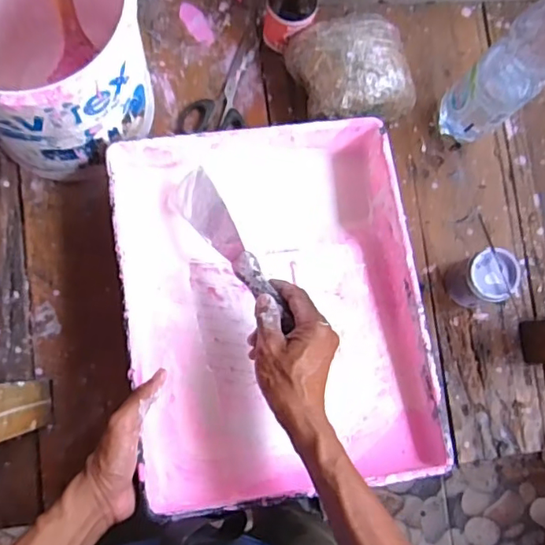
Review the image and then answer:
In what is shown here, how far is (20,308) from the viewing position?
1.929 feet

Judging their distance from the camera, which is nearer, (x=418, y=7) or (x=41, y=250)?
(x=41, y=250)

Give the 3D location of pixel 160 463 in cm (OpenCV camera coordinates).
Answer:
(-10.3, 17.5, 49.7)

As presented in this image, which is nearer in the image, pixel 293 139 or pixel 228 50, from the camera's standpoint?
pixel 293 139

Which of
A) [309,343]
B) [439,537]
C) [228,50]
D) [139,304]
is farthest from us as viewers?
[439,537]

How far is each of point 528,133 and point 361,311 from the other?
32.6 cm

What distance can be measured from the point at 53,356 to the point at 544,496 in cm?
130.3

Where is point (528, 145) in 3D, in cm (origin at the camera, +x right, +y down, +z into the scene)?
(31.2, -15.4, 67.7)

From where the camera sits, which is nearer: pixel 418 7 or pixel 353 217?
pixel 353 217

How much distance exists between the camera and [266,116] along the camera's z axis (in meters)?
0.647

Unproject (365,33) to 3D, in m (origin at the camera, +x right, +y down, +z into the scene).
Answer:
(0.098, -0.251, 0.593)

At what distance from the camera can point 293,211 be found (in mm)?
602

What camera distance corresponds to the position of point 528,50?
51.7 cm

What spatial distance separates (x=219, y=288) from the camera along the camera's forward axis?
1.840ft

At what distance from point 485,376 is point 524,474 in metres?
0.929

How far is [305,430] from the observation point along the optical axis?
0.418m

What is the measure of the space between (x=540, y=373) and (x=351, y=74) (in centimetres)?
39.8

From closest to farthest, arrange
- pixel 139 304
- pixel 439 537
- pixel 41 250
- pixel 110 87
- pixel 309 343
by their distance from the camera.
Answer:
pixel 309 343 → pixel 110 87 → pixel 139 304 → pixel 41 250 → pixel 439 537

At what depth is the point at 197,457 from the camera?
505mm

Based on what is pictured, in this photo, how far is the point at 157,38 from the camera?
0.656m

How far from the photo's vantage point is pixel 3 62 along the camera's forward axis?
2.061ft

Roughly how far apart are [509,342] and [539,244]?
126mm

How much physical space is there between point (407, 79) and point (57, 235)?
16.23 inches
